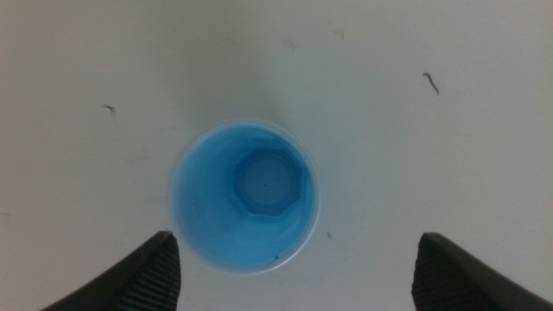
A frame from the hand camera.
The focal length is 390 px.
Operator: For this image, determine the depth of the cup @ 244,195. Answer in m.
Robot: 0.263 m
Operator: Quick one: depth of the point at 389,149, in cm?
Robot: 25.6 cm
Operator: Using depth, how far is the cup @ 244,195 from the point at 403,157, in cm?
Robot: 10.8 cm
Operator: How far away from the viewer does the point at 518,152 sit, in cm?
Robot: 24.5 cm
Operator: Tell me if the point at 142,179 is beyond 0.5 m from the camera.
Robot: no
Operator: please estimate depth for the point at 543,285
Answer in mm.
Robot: 243 mm
